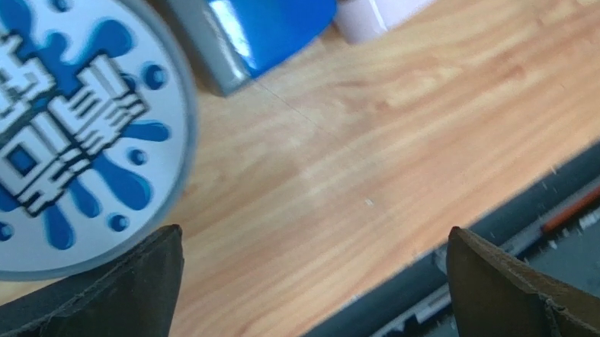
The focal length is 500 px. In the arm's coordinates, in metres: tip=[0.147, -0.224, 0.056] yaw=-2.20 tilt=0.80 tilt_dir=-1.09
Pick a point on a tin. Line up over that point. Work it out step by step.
Tin: at (10, 117)
Going straight down, the gripper lands at: (262, 207)
Gap right in the image ≈ -0.073 m
Gap up in the image ≈ 0.039 m
Image right, in the arm's axes = (cos(yaw), sin(yaw)) = (cos(-2.20), sin(-2.20)) = (-0.589, -0.808)
Image up, in the arm's axes = (-sin(yaw), cos(yaw)) = (0.808, -0.589)
Move = gap right · image right + gap up · image up = -0.073 · (-0.589, -0.808) + 0.039 · (0.808, -0.589) = (0.075, 0.036) m
Target = tip + move = (0.147, -0.224) + (0.075, 0.036) = (0.222, -0.188) m
Length of the move = √(0.075² + 0.036²) = 0.083 m
Lined up before moving (within 0.02 m)? 0.083 ≥ 0.02, so no
